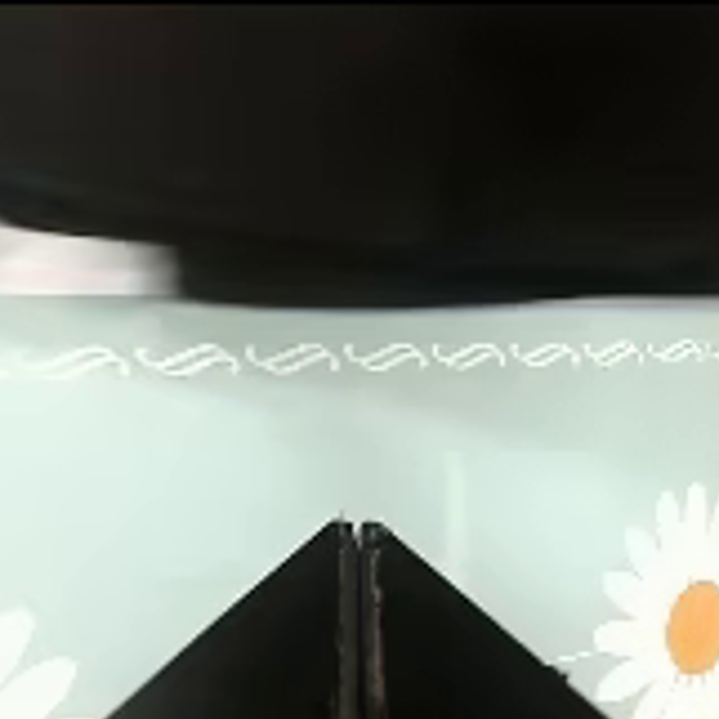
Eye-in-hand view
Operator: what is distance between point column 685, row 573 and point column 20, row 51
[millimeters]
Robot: 310 millimeters
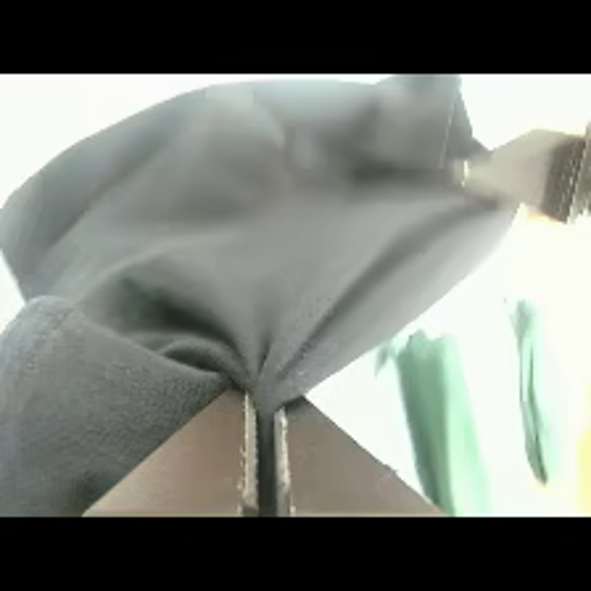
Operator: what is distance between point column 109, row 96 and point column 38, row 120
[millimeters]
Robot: 58 millimeters
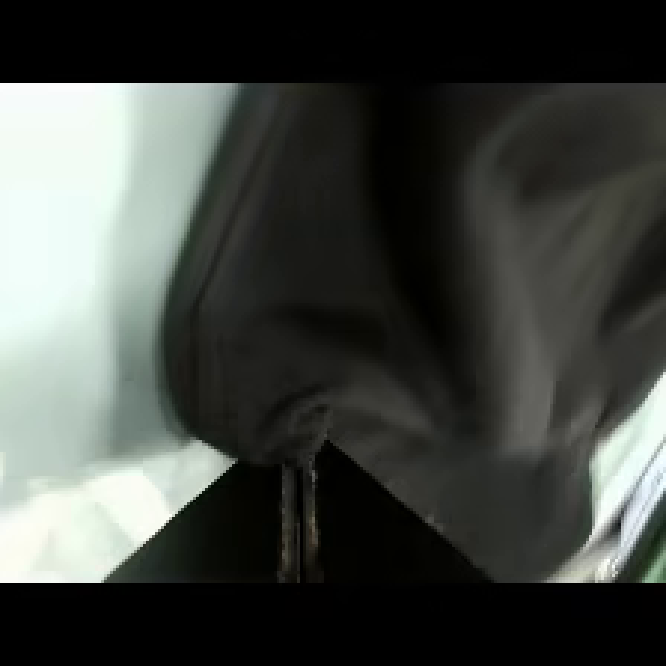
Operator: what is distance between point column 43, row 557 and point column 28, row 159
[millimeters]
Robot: 84 millimeters
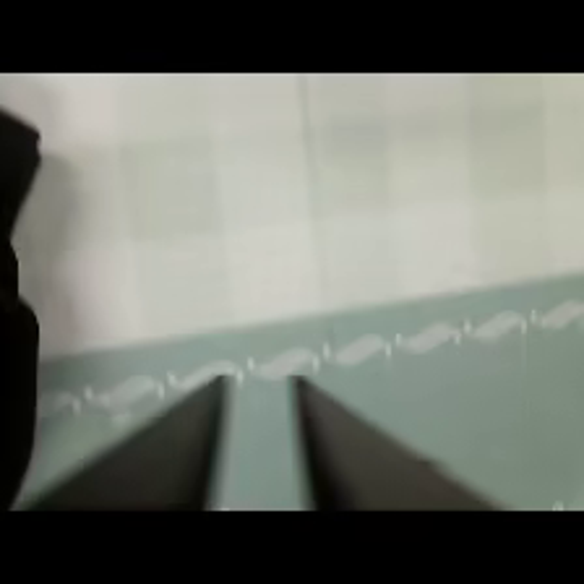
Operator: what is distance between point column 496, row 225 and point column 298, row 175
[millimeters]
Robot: 100 millimeters
